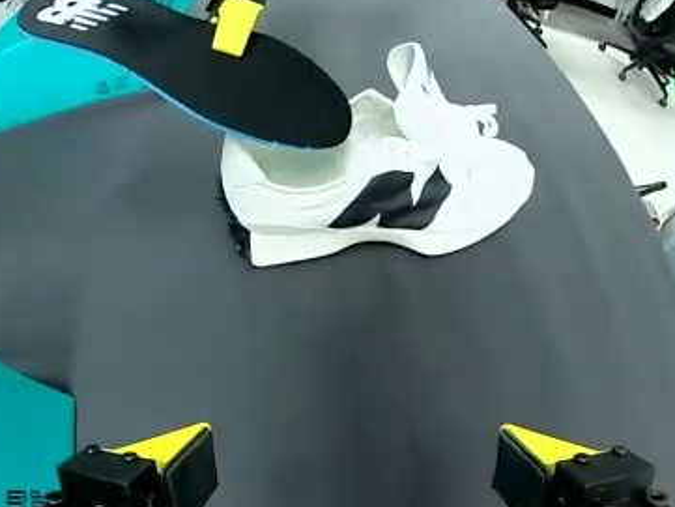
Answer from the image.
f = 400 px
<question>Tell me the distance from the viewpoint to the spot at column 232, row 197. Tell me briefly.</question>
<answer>The spot at column 232, row 197 is at a depth of 291 millimetres.</answer>
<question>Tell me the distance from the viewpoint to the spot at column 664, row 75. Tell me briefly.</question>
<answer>The spot at column 664, row 75 is at a depth of 2102 millimetres.</answer>
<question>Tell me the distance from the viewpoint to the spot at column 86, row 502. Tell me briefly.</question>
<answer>The spot at column 86, row 502 is at a depth of 54 millimetres.</answer>
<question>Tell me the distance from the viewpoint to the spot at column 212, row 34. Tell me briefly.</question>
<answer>The spot at column 212, row 34 is at a depth of 227 millimetres.</answer>
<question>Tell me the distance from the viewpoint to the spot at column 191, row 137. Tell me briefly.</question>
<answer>The spot at column 191, row 137 is at a depth of 418 millimetres.</answer>
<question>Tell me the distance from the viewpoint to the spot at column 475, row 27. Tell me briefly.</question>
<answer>The spot at column 475, row 27 is at a depth of 605 millimetres.</answer>
